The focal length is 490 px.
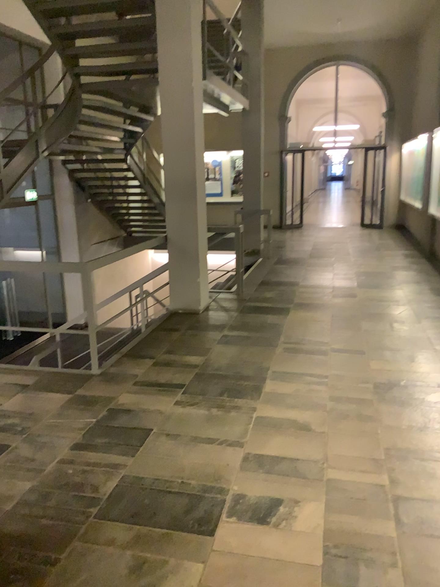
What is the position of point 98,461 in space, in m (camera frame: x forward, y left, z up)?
(2.67, 0.66, -0.95)

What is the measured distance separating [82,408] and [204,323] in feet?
6.07

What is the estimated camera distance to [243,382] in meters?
3.67

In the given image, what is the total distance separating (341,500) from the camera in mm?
2324

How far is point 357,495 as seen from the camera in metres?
2.35

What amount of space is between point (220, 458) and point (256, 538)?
635 millimetres

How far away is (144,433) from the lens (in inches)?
117

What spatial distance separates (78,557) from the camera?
2.01 meters

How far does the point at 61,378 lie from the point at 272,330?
6.59 feet

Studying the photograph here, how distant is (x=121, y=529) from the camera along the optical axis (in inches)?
84.0

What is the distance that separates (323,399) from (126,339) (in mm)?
2038

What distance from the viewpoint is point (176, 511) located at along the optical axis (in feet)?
7.39

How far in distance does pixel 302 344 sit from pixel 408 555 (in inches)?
98.0

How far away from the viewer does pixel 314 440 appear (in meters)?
2.86

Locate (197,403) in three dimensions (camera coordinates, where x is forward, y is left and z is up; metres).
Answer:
(3.35, 0.15, -0.80)

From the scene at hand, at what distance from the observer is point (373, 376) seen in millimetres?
3727

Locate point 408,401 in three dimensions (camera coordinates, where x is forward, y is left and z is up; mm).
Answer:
(3312, -1288, -779)

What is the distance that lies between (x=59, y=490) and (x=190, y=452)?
28.2 inches
